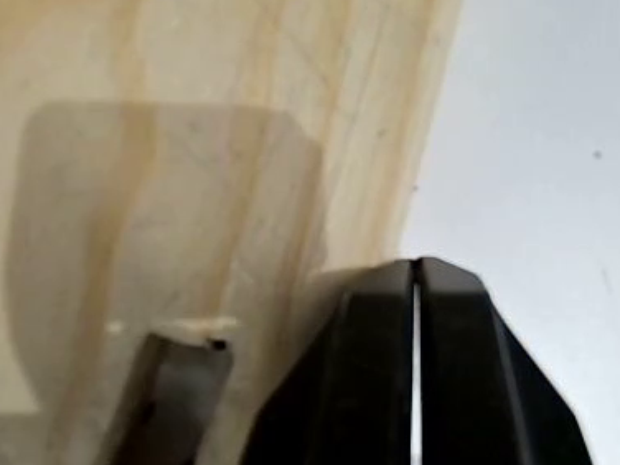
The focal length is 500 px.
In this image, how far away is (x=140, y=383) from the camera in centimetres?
9.3

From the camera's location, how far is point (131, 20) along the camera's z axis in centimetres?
10.7

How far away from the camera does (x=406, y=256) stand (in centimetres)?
9.5

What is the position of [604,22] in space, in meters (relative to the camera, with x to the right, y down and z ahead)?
(0.065, -0.047, 0.104)

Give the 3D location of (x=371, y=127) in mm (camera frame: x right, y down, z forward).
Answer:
(12, -20, 98)

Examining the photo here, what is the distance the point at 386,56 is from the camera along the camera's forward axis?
10.0 centimetres

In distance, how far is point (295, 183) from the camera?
0.320 ft

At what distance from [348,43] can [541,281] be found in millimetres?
62

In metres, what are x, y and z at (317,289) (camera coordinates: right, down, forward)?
(0.001, 0.010, 0.092)

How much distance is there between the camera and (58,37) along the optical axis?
0.105 meters

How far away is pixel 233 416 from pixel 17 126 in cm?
6.4

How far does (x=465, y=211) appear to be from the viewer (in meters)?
0.096

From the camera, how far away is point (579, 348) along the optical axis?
0.095m

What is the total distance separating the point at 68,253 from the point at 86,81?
0.106ft

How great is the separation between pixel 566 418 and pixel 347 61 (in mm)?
76

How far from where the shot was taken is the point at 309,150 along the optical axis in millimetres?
99

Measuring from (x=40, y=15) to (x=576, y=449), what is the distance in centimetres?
11.6

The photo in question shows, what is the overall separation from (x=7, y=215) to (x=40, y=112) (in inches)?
0.76
